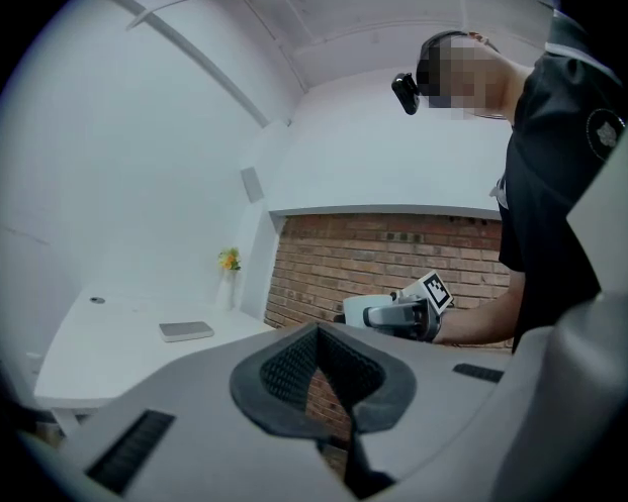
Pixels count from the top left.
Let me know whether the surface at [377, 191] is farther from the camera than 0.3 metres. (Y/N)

Y

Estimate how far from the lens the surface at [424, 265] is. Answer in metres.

0.616 metres

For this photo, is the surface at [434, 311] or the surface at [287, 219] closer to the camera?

The surface at [434, 311]

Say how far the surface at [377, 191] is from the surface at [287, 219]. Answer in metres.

0.628 metres

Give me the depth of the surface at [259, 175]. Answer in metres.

0.867 metres

